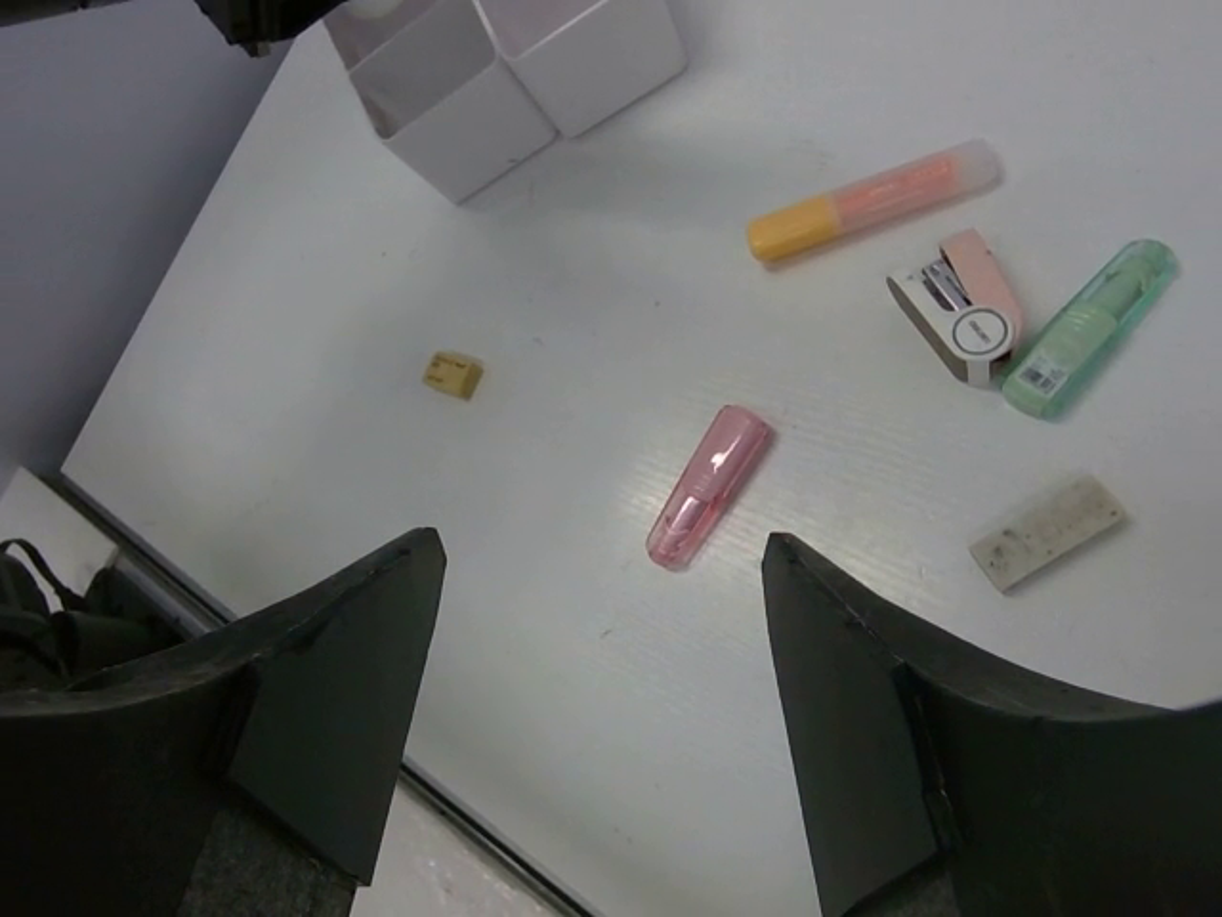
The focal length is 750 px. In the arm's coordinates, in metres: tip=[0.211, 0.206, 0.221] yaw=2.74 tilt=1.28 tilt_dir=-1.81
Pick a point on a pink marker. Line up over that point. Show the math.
Pink marker: at (728, 457)
Spot straight below the gripper: (839, 655)
Offset right in the image ≈ -0.040 m
Offset up in the image ≈ 0.092 m
Image right, in the arm's axes = (cos(yaw), sin(yaw)) = (cos(2.74), sin(2.74)) = (-0.920, 0.391)
Image up, in the arm's axes = (-sin(yaw), cos(yaw)) = (-0.391, -0.920)
Move = offset right × image right + offset up × image up = -0.040 × (-0.920, 0.391) + 0.092 × (-0.391, -0.920) = (0.001, -0.100) m
New position = tip + move = (0.211, 0.206) + (0.001, -0.100) = (0.212, 0.106) m
Length of the move = √(0.001² + (-0.100)²) = 0.100 m
Lined up before the move (within 0.02 m)? 0.100 ≥ 0.02, so no
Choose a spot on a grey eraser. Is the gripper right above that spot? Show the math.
Grey eraser: at (1079, 511)
Spot straight below the gripper: (839, 655)
Offset right in the image ≈ 0.098 m
Offset up in the image ≈ 0.048 m
Image right, in the arm's axes = (cos(yaw), sin(yaw)) = (cos(2.74), sin(2.74)) = (-0.920, 0.391)
Image up, in the arm's axes = (-sin(yaw), cos(yaw)) = (-0.391, -0.920)
Move = offset right × image right + offset up × image up = 0.098 × (-0.920, 0.391) + 0.048 × (-0.391, -0.920) = (-0.109, -0.006) m
New position = tip + move = (0.211, 0.206) + (-0.109, -0.006) = (0.102, 0.200) m
Length of the move = √((-0.109)² + (-0.006)²) = 0.109 m
Lined up (within 0.02 m)? 0.109 ≥ 0.02, so no
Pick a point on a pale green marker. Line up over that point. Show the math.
Pale green marker: at (1072, 348)
Spot straight below the gripper: (839, 655)
Offset right in the image ≈ 0.108 m
Offset up in the image ≈ 0.114 m
Image right, in the arm's axes = (cos(yaw), sin(yaw)) = (cos(2.74), sin(2.74)) = (-0.920, 0.391)
Image up, in the arm's axes = (-sin(yaw), cos(yaw)) = (-0.391, -0.920)
Move = offset right × image right + offset up × image up = 0.108 × (-0.920, 0.391) + 0.114 × (-0.391, -0.920) = (-0.144, -0.063) m
New position = tip + move = (0.211, 0.206) + (-0.144, -0.063) = (0.067, 0.143) m
Length of the move = √((-0.144)² + (-0.063)²) = 0.157 m
Lined up before the move (within 0.02 m)? 0.157 ≥ 0.02, so no
